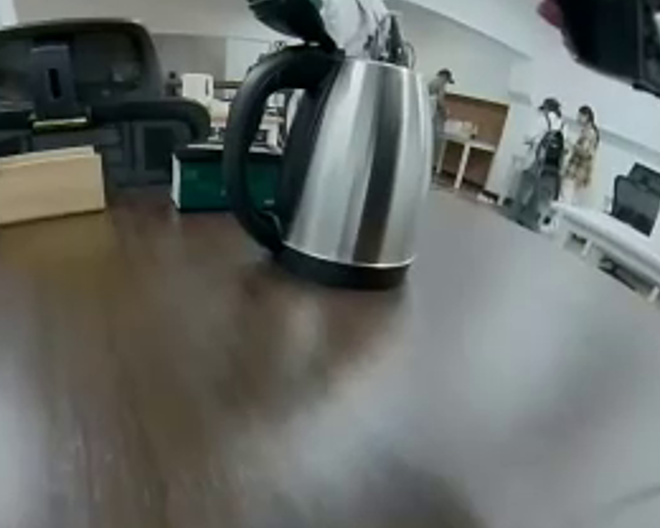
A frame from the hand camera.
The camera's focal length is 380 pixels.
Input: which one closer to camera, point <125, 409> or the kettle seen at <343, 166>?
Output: point <125, 409>
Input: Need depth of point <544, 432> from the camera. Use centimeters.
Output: 24.3 cm
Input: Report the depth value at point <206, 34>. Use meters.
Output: 7.125 m
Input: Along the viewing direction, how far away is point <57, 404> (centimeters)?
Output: 17.2 cm
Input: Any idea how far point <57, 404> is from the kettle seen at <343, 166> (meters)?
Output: 0.301 m
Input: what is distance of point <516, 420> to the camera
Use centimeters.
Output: 25.0 cm
